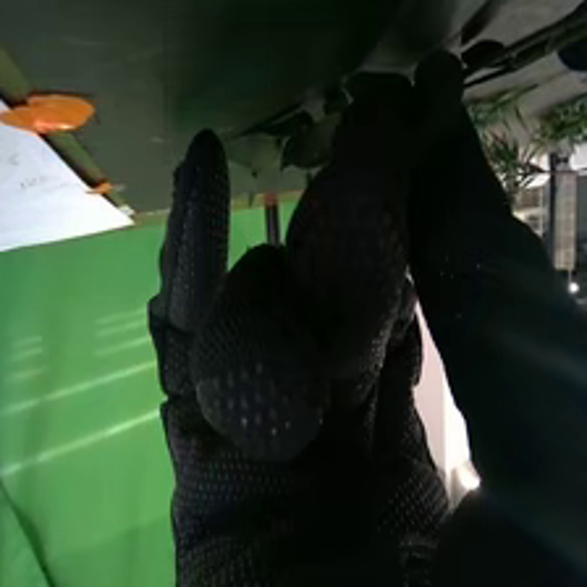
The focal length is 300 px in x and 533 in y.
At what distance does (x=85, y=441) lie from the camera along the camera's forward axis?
1.066 m

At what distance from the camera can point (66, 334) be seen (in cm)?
102.4

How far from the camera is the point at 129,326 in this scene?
1107 mm

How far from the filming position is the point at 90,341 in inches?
41.55

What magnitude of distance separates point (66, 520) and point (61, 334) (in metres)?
0.382

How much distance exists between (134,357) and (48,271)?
31.6cm

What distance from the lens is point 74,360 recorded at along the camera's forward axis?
1.038m

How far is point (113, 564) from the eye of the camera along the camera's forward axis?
3.707 feet

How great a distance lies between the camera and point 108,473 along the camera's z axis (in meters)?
1.104

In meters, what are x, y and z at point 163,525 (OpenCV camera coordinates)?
(-0.541, 0.539, 1.202)

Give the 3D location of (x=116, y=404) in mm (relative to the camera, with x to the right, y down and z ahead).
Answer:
(-673, 240, 1102)

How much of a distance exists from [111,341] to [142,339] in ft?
0.342

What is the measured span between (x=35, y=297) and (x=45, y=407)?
0.709ft

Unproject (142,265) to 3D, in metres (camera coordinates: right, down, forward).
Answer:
(-0.579, -0.054, 1.114)

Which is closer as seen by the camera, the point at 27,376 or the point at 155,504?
the point at 27,376

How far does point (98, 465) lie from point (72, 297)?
360 millimetres

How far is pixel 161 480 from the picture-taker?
118.8 centimetres

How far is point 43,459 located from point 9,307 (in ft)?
1.016

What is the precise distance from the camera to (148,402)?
3.769ft
